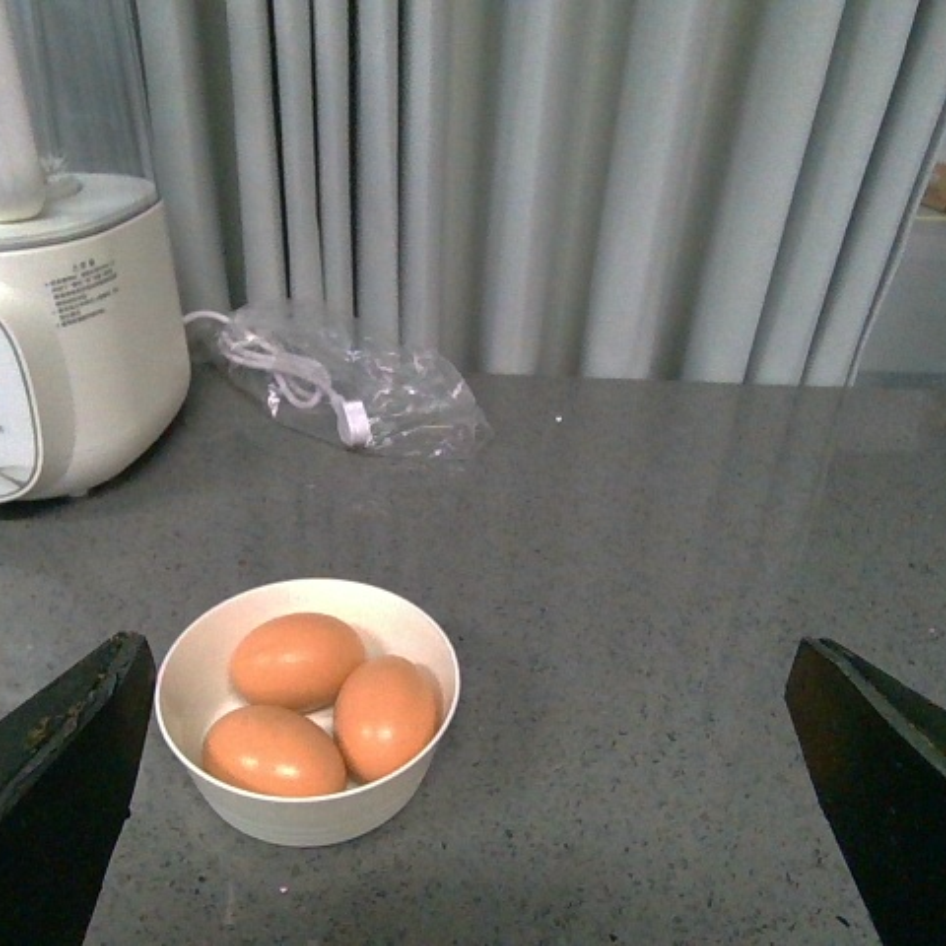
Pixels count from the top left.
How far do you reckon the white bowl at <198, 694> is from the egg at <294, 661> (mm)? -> 43 millimetres
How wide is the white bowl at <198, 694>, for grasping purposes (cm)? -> 12 centimetres
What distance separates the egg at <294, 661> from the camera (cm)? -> 33 centimetres
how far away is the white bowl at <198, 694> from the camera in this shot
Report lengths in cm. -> 33 centimetres
